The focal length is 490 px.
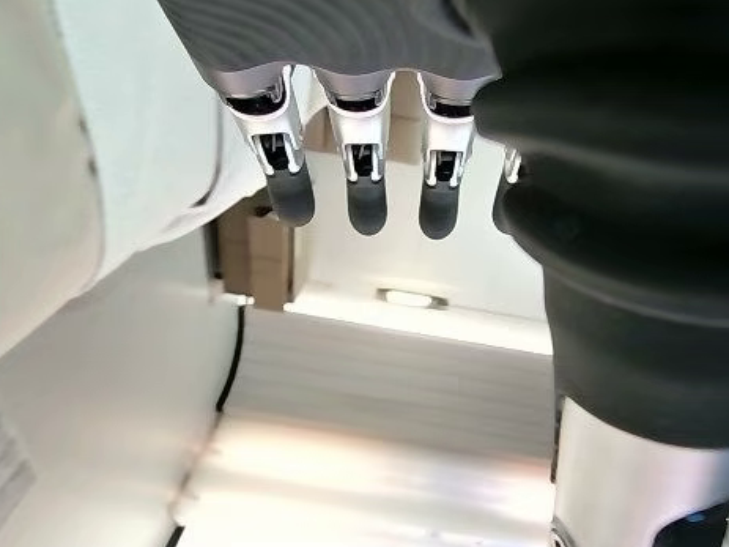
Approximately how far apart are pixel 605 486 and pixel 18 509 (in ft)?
5.390

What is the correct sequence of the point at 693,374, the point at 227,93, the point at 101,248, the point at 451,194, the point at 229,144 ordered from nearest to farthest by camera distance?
1. the point at 693,374
2. the point at 227,93
3. the point at 451,194
4. the point at 101,248
5. the point at 229,144

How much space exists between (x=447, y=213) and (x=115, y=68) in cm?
60.2

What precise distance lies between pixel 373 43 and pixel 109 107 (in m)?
0.647

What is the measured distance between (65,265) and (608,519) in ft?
2.169

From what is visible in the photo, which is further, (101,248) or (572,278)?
(101,248)

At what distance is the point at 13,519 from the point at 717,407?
1.663 m

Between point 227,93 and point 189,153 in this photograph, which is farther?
point 189,153

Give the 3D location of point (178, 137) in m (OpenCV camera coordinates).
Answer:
(-0.283, -0.205, 0.811)

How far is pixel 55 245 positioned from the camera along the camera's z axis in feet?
1.878

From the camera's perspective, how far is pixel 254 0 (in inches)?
2.96

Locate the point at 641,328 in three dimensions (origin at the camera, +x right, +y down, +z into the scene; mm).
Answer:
(30, 6, 51)

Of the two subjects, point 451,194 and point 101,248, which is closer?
point 451,194

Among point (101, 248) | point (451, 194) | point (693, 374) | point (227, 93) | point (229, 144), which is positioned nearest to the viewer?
point (693, 374)

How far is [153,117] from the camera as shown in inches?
28.90

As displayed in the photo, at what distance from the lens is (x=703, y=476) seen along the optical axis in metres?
0.053

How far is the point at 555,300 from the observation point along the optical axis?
0.060 m

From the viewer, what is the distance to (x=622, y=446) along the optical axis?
56mm

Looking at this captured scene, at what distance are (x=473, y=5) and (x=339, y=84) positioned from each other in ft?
0.187

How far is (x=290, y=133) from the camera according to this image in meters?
0.146

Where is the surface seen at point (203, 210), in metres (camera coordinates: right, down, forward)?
(-0.330, -0.127, 1.072)

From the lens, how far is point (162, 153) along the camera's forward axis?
0.772m

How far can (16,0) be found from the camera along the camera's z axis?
487 mm
